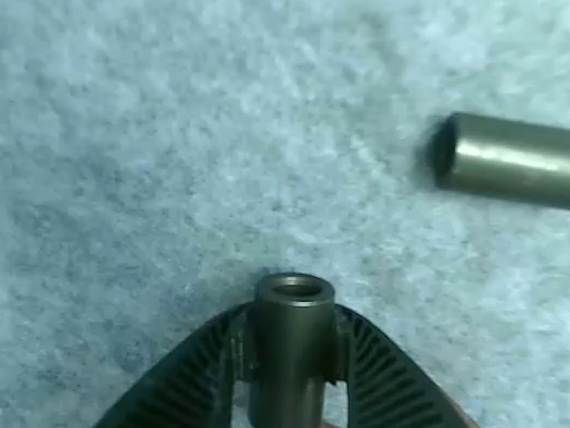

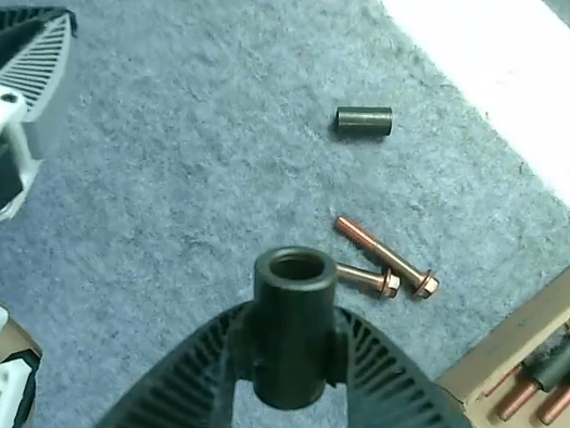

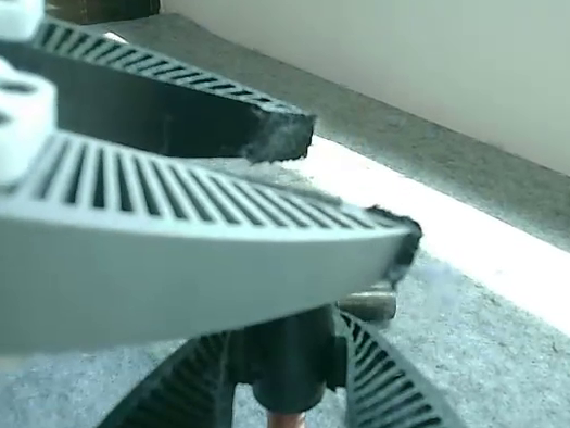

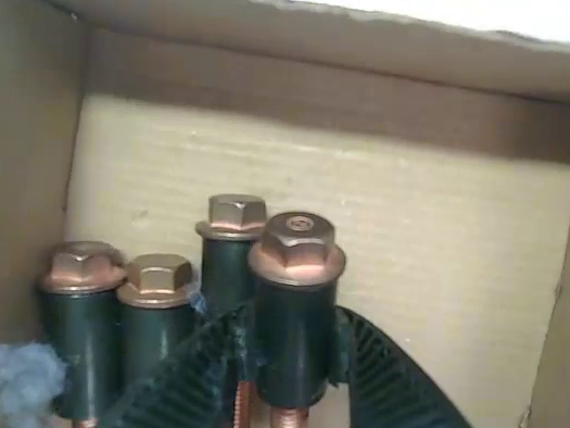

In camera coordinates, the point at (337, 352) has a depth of 11.0 cm.
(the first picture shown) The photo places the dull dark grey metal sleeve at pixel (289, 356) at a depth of 10.6 cm.
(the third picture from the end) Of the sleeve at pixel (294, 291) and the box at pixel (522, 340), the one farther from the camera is the box.
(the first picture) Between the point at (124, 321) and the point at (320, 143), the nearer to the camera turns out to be the point at (320, 143).
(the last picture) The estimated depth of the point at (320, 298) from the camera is 10.1 cm.
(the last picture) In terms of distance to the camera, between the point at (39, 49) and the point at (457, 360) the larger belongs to the point at (457, 360).
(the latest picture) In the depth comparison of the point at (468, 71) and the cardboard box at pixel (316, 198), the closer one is the point at (468, 71).
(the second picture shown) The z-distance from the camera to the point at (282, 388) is 10.9 cm.
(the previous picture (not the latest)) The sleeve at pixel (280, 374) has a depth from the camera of 10.7 cm.
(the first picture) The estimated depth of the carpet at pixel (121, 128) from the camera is 11.9 cm.
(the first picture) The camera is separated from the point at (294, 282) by 11.8 cm.
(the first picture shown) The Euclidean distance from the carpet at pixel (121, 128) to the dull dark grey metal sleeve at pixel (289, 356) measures 6.6 cm.
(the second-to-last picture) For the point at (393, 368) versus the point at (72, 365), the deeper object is the point at (72, 365).
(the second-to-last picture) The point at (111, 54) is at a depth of 10.8 cm.
